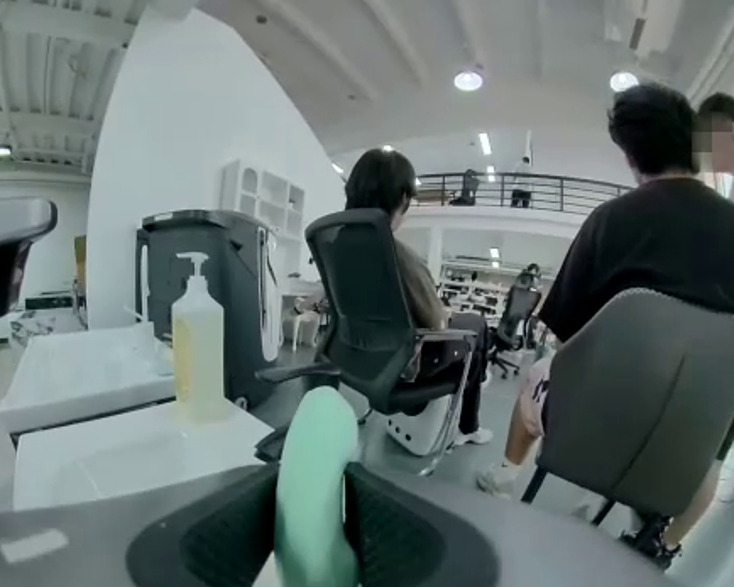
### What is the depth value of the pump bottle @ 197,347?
~36.4 cm

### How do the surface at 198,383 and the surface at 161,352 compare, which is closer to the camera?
The surface at 198,383

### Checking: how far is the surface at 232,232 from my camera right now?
~102.4 cm

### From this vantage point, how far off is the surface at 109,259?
~87.5 cm

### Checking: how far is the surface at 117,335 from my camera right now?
~69.9 cm

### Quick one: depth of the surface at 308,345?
~276.6 cm

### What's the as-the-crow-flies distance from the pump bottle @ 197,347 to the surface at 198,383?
~6.7 cm

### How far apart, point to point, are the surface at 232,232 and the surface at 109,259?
~68.4 cm

